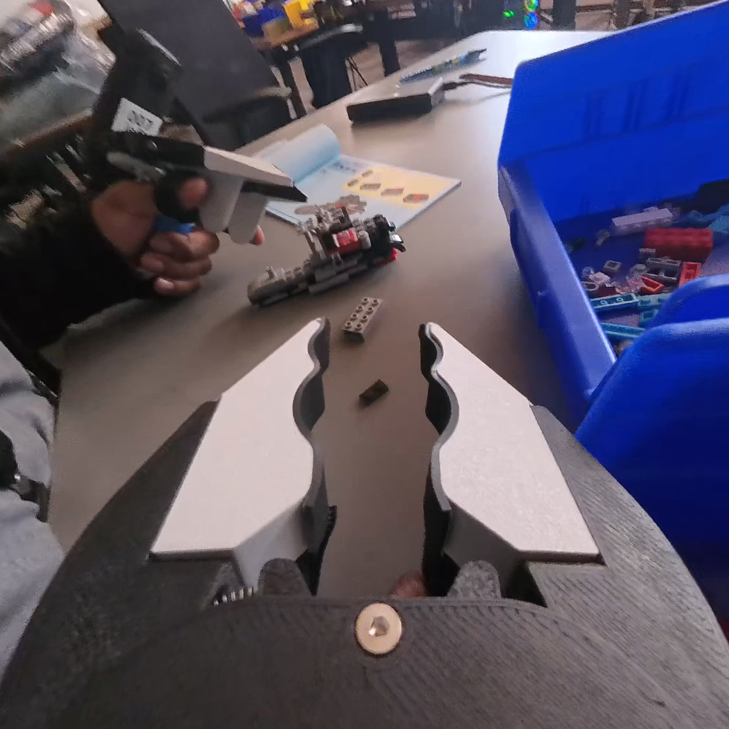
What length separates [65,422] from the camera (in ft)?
0.971

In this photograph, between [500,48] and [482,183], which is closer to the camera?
[482,183]

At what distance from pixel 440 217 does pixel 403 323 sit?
0.423 feet

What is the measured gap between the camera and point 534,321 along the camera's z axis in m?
0.226

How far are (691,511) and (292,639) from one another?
133mm

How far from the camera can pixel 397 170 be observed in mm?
411

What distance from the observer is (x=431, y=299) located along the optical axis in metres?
0.266

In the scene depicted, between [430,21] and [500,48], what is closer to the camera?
[500,48]

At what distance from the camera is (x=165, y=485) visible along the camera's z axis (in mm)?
75

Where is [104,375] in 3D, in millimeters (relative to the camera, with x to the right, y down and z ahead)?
(-208, 9, 322)

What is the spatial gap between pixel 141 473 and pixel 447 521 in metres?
0.059

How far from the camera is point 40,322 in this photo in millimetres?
340

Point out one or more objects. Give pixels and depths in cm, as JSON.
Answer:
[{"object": "blue bin", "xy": [562, 301], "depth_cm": 16.2}]

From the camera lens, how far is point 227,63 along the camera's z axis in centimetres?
118.2

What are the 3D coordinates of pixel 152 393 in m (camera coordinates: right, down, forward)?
(-0.152, 0.021, 0.289)

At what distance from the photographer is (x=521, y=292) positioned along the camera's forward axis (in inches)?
9.69

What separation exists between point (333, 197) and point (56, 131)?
7.086 ft
